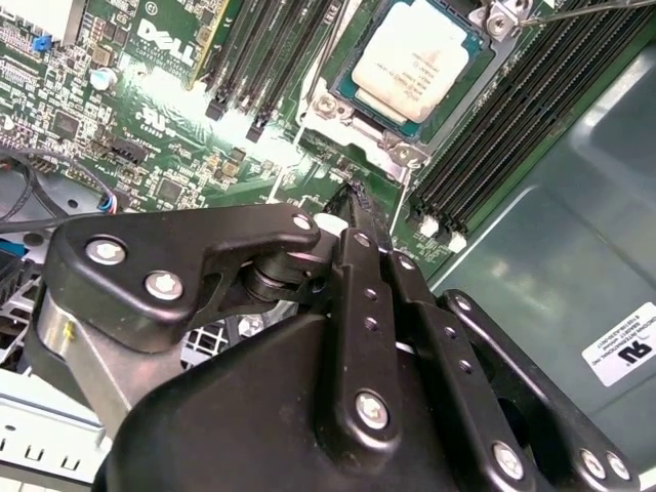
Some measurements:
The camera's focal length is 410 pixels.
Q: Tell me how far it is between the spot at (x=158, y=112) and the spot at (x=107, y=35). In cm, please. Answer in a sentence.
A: The vector from the spot at (x=158, y=112) to the spot at (x=107, y=35) has a length of 3.8 cm.
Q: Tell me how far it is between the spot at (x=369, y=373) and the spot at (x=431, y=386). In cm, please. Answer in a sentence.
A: The vector from the spot at (x=369, y=373) to the spot at (x=431, y=386) has a length of 2.1 cm.
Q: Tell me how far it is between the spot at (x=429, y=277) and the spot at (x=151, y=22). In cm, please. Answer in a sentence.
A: The vector from the spot at (x=429, y=277) to the spot at (x=151, y=22) has a length of 20.5 cm.
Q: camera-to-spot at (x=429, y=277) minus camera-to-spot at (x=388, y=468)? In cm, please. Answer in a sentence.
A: Behind the spot at (x=388, y=468), at a greater camera distance, sits the spot at (x=429, y=277), by 19.6 cm.
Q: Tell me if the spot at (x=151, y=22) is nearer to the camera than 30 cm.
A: Yes.
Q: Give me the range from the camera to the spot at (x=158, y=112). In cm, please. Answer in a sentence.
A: The range from the camera to the spot at (x=158, y=112) is 20.3 cm.
